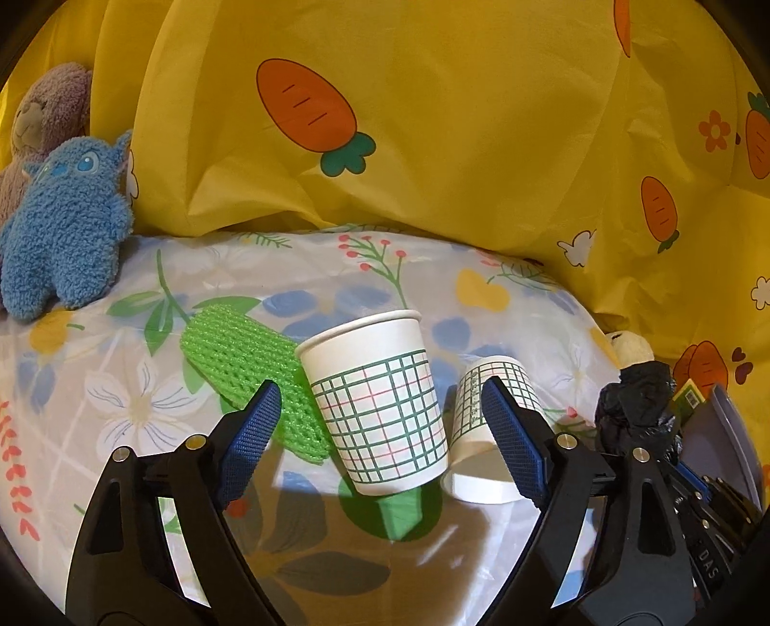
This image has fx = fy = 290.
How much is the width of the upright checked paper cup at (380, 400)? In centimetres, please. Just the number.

5.4

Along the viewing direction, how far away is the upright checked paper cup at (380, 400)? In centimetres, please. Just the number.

11.5

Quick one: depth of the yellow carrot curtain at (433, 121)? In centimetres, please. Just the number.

24.7

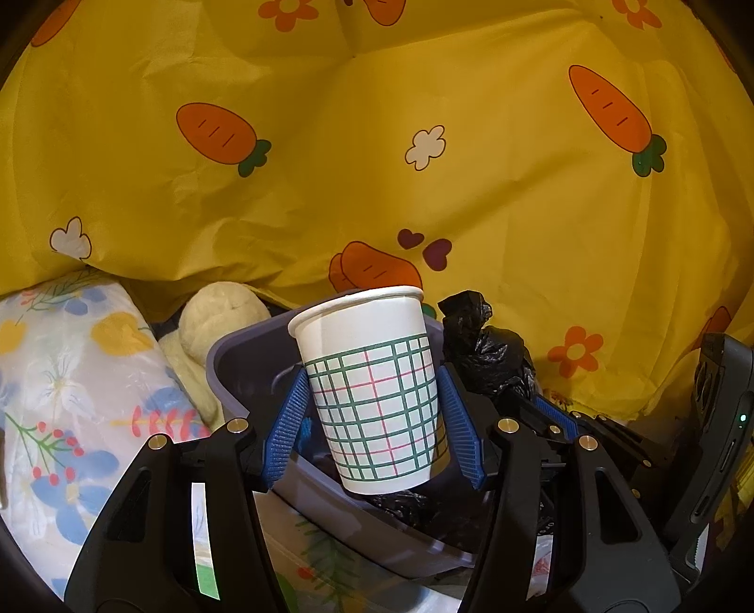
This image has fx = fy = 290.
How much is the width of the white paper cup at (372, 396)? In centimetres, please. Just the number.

4.8

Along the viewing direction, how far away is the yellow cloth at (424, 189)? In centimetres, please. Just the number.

35.2

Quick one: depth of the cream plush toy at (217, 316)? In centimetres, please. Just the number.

31.2

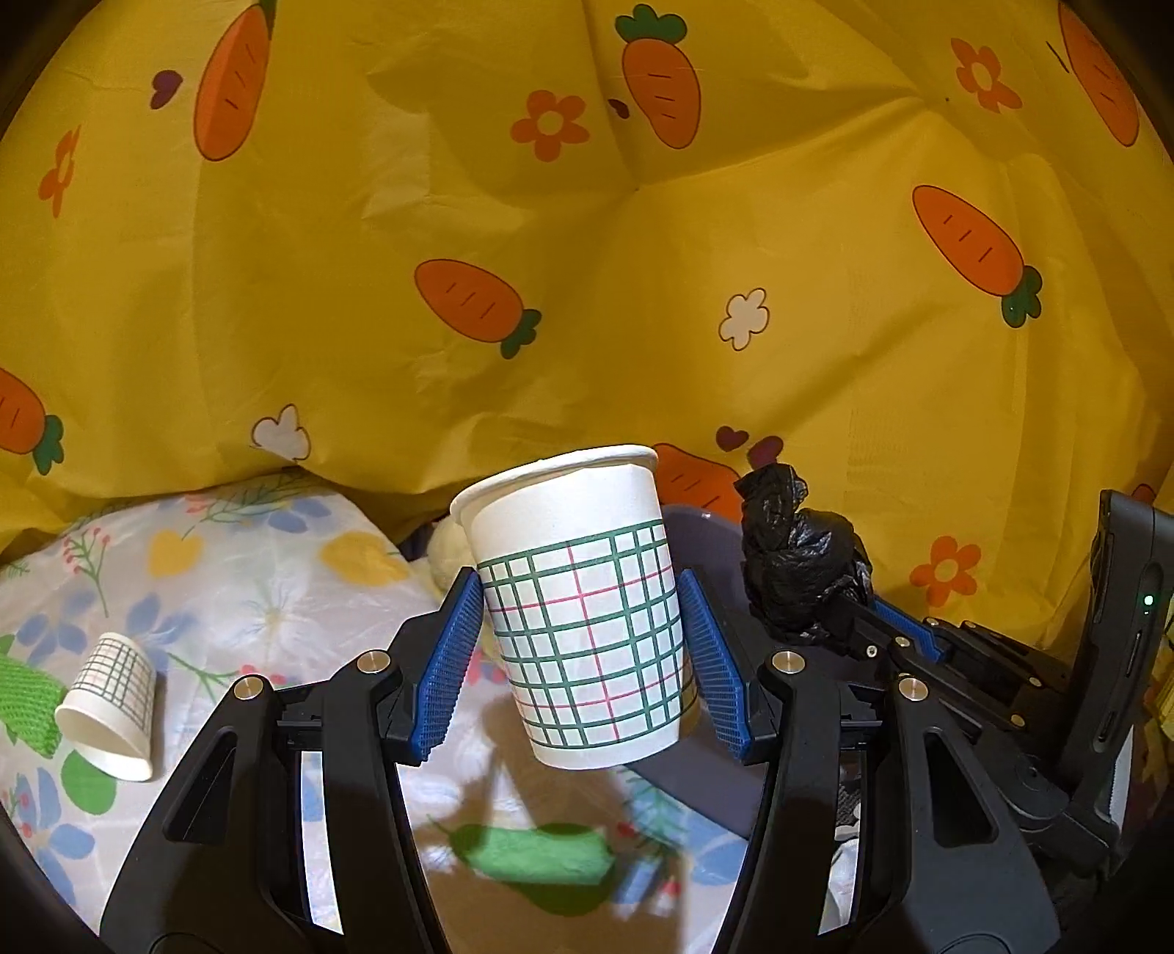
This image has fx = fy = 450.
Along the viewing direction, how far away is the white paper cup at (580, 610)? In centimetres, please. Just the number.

9.5

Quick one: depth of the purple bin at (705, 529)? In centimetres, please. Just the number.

40.1

